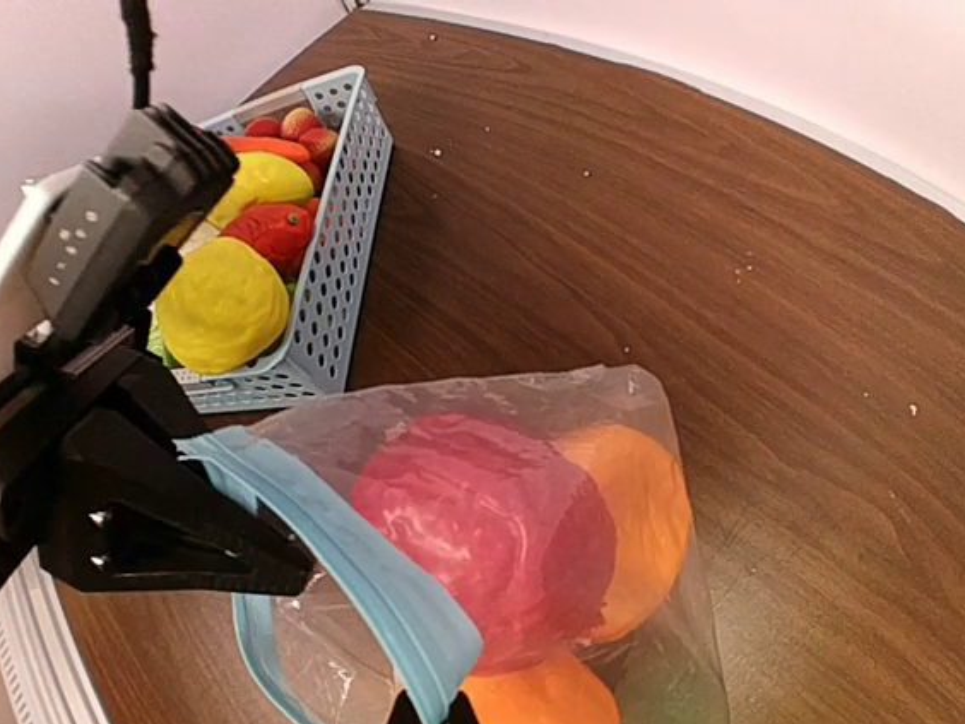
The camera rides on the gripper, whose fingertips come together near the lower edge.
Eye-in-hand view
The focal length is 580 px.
whats the distance gripper tips -> the basket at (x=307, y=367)
28.1 centimeters.
